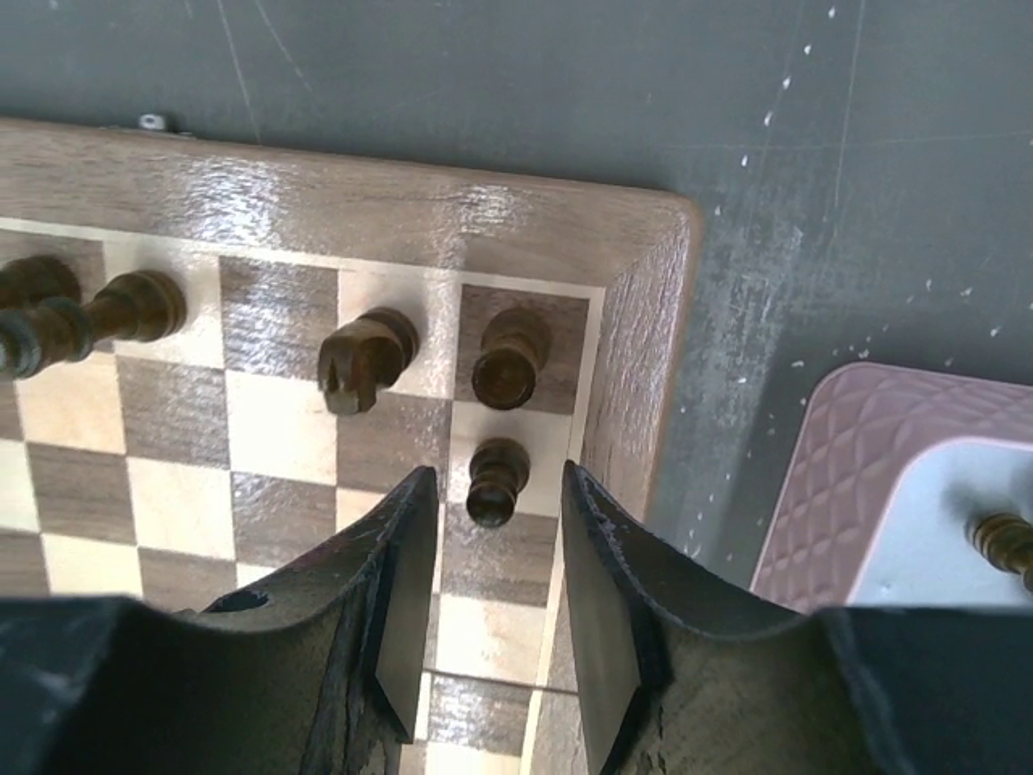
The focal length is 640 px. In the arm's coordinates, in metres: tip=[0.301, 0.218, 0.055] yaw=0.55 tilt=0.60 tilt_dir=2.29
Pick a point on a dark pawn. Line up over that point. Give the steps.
Dark pawn: pixel (501, 464)
Going straight down, the gripper lands at: (500, 478)
Error right in the image ≈ 0.000 m
Error up in the image ≈ 0.001 m
Image right, in the arm's axes = (cos(yaw), sin(yaw)) = (cos(0.55), sin(0.55)) = (0.853, 0.523)
Image up, in the arm's axes = (-sin(yaw), cos(yaw)) = (-0.523, 0.853)
Move = error right × image right + error up × image up = 0.000 × (0.853, 0.523) + 0.001 × (-0.523, 0.853) = (-0.001, 0.001) m
Goal = tip + move = (0.301, 0.218) + (-0.001, 0.001) = (0.300, 0.219) m
Distance to move = √((-0.001)² + 0.001²) = 0.001 m
Lined up before the move (within 0.02 m)? 0.001 < 0.02, so yes
